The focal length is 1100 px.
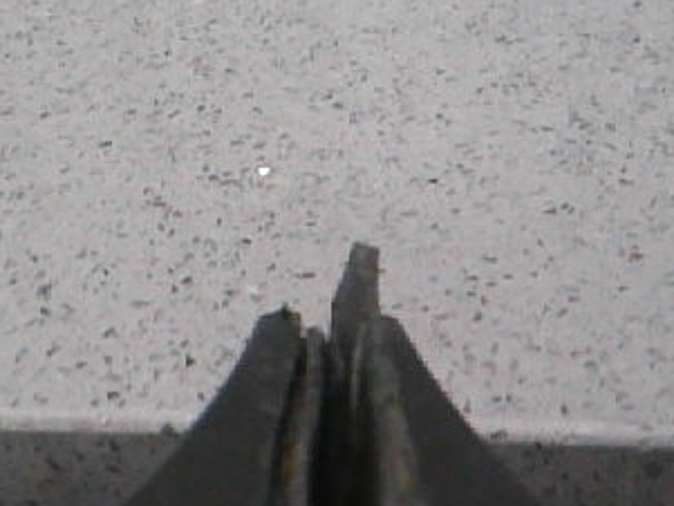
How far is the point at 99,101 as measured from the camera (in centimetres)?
25.7

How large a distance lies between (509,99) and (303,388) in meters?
0.153

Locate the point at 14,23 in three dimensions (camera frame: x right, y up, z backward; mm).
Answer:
(-87, 62, -292)

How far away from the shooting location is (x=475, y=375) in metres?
0.182

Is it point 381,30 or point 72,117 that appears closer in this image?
point 72,117

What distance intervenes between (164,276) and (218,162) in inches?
1.48

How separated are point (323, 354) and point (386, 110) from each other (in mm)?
134

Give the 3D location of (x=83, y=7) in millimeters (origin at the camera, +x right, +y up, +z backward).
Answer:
(-70, 67, -297)

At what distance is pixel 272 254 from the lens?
0.687ft

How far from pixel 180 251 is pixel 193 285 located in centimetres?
1.1

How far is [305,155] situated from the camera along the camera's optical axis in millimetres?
235

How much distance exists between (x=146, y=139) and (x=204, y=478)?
0.555ft

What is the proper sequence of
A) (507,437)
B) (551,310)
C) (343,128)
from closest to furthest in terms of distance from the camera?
(507,437), (551,310), (343,128)

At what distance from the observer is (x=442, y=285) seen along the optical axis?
0.200 metres

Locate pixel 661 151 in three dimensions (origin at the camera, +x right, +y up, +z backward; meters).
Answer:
(0.068, 0.021, -0.228)

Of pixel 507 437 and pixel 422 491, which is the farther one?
pixel 507 437

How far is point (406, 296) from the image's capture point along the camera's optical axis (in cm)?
19.8

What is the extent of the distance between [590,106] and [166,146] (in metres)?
0.095

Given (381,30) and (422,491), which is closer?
(422,491)

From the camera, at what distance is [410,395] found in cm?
9.8

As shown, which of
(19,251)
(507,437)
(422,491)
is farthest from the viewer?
(19,251)

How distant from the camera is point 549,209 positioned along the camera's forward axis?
0.706 feet

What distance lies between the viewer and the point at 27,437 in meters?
0.180
